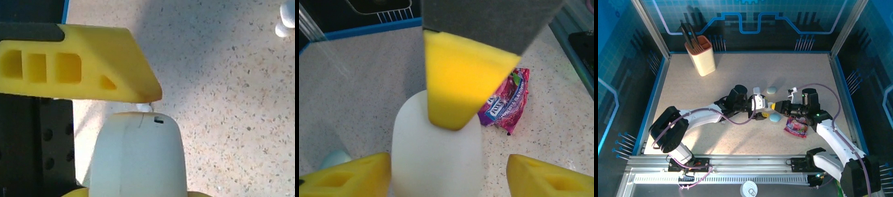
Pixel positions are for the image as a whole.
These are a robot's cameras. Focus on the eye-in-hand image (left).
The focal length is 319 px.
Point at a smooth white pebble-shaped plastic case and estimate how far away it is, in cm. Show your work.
Position in the image: (136, 155)
Edge pixels: (89, 191), (186, 186)
Size in the image = √((186 − 89)² + (191 − 186)²) = 97 px
Actual size ≈ 2.5 cm
Depth = focal length × actual size ÷ size in the image = 319 × 2.5 ÷ 97 = 8.2 cm
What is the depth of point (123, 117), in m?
0.093
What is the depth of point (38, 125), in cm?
16.4
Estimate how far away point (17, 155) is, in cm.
15.7
